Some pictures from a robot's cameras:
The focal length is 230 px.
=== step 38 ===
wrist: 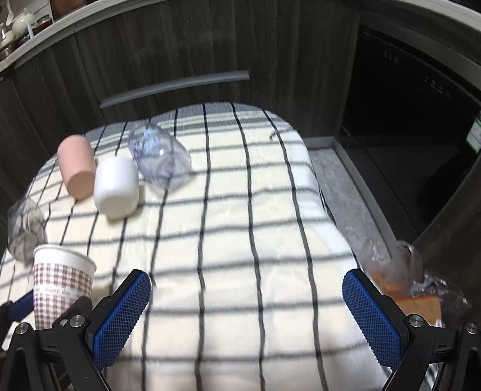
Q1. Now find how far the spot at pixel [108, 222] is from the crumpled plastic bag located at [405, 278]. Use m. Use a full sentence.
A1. A string stretched from the crumpled plastic bag located at [405, 278] to the spot at pixel [108, 222] would measure 0.703 m.

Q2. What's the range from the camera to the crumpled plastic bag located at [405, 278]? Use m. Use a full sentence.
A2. The crumpled plastic bag located at [405, 278] sits 0.494 m from the camera.

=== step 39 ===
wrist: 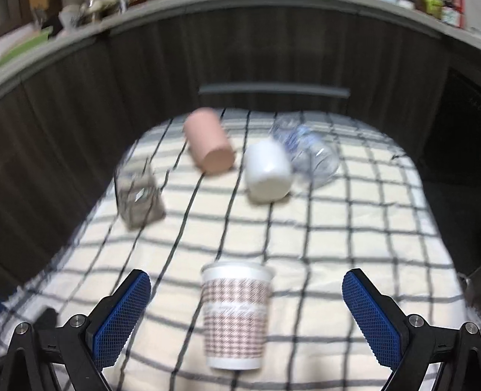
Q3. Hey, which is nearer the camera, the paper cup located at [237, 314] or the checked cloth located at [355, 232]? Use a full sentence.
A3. When the paper cup located at [237, 314] and the checked cloth located at [355, 232] are compared by distance to the camera, the closer is the paper cup.

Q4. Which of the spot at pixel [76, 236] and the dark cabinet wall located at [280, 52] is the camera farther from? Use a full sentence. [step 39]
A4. Of the spot at pixel [76, 236] and the dark cabinet wall located at [280, 52], the camera is farther from the dark cabinet wall located at [280, 52].

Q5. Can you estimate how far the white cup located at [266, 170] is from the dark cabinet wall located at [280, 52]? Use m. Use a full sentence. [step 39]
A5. The distance of the dark cabinet wall located at [280, 52] from the white cup located at [266, 170] is about 0.635 m.

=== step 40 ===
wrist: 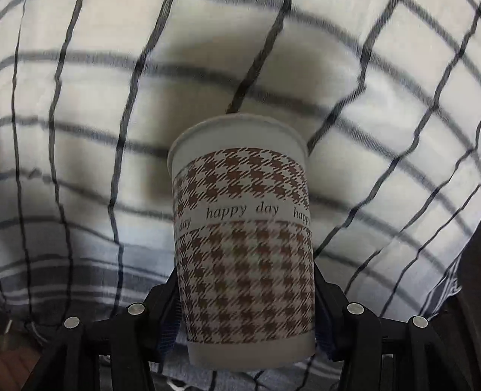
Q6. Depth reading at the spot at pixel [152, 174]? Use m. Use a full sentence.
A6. The depth at the spot at pixel [152, 174] is 0.138 m.

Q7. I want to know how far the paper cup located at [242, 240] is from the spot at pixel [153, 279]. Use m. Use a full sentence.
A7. The Euclidean distance from the paper cup located at [242, 240] to the spot at pixel [153, 279] measures 0.181 m.

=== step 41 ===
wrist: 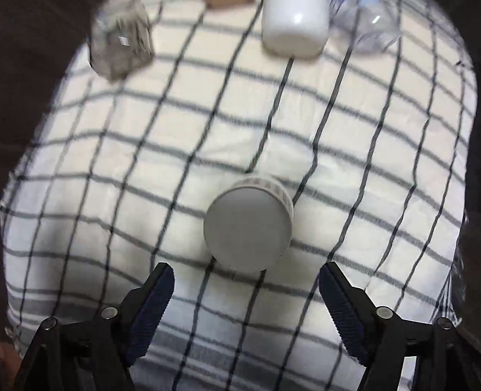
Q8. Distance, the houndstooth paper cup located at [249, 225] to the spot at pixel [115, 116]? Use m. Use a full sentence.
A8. The actual distance between the houndstooth paper cup located at [249, 225] and the spot at pixel [115, 116] is close to 0.213 m.

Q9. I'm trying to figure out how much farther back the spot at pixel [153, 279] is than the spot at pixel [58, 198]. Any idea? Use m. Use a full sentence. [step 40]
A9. The offset in depth of the spot at pixel [153, 279] relative to the spot at pixel [58, 198] is 0.062 m.

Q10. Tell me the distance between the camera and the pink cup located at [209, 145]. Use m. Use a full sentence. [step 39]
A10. The camera's distance to the pink cup located at [209, 145] comes out to 0.353 m.

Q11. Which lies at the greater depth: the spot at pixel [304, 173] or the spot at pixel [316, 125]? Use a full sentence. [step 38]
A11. Ranking the spot at pixel [304, 173] and the spot at pixel [316, 125] by depth, the farther comes out as the spot at pixel [316, 125].

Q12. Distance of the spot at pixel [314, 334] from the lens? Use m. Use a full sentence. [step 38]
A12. The camera's distance to the spot at pixel [314, 334] comes out to 0.188 m.

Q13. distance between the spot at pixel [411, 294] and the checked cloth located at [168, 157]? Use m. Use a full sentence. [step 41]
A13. The vector from the spot at pixel [411, 294] to the checked cloth located at [168, 157] has a length of 0.325 m.

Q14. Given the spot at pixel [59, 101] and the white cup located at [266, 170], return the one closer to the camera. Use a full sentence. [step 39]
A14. Looking at the spot at pixel [59, 101] and the white cup located at [266, 170], the camera sits closer to the white cup located at [266, 170].

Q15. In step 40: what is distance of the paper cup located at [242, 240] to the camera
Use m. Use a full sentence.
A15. The paper cup located at [242, 240] lies at roughly 0.076 m from the camera.

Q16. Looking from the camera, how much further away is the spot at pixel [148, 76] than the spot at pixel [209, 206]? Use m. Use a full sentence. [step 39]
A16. With the spot at pixel [209, 206] set to zero depth, the spot at pixel [148, 76] sits at 0.487 m.

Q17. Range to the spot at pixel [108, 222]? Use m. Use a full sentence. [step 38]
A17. From where the picture was taken, the spot at pixel [108, 222] is about 0.296 m away.

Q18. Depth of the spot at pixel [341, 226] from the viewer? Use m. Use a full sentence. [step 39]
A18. The distance from the camera to the spot at pixel [341, 226] is 0.293 m.

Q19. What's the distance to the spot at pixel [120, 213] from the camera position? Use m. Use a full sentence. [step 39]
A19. Relative to the camera, the spot at pixel [120, 213] sits at a depth of 0.288 m.

